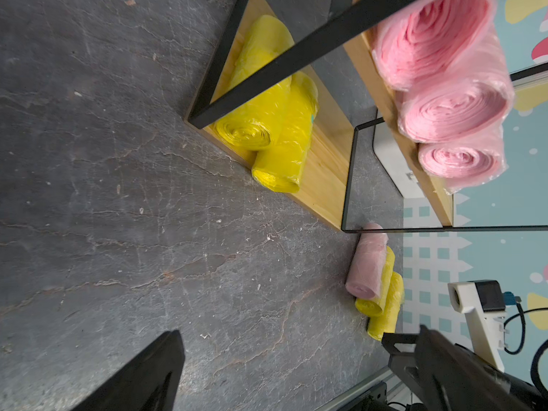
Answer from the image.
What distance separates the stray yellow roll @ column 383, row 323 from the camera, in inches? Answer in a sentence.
In this image, the depth of the stray yellow roll @ column 383, row 323 is roughly 18.0 in.
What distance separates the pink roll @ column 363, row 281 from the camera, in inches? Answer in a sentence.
In this image, the depth of the pink roll @ column 363, row 281 is roughly 15.9 in.
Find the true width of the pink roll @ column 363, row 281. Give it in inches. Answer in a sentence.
Width-wise, the pink roll @ column 363, row 281 comes in at 2.1 in.
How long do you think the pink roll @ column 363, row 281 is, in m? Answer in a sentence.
The span of the pink roll @ column 363, row 281 along its longest direction is 0.113 m.
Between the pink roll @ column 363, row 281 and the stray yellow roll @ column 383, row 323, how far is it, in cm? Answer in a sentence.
Measured point to point, the stray yellow roll @ column 383, row 323 and the pink roll @ column 363, row 281 are 11.5 cm apart.
